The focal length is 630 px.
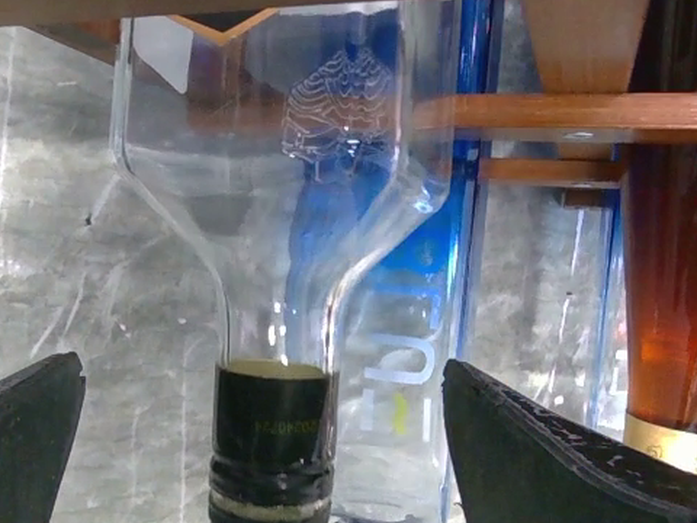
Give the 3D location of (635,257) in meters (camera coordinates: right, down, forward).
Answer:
(0.098, -0.001, 0.225)

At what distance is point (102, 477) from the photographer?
0.870ft

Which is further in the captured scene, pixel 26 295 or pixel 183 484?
pixel 183 484

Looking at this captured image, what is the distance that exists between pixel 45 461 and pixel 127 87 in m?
0.08

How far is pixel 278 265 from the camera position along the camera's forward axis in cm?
12.8

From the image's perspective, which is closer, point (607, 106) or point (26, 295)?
point (607, 106)

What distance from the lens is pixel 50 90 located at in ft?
0.82

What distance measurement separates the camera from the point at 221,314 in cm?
13.8

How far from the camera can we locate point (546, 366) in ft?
1.26

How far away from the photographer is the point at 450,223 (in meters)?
0.22

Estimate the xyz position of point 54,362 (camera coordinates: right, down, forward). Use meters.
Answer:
(-0.064, 0.022, 0.130)

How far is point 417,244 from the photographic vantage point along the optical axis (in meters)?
0.22

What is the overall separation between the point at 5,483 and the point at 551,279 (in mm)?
333

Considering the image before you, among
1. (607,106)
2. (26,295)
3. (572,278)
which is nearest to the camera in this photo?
(607,106)

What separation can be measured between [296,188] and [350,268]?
0.93 inches

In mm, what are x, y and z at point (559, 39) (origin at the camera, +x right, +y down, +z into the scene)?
(38, -41, 122)

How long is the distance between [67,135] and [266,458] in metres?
0.18

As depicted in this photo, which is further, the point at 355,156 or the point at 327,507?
the point at 327,507

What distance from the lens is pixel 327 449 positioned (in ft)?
0.46

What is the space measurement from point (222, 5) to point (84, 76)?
0.19 m

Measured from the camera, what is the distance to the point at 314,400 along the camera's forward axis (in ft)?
0.45

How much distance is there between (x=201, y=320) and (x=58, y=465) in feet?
0.51

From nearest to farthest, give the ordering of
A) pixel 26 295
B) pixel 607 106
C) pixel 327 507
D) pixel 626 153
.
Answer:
pixel 327 507
pixel 607 106
pixel 626 153
pixel 26 295
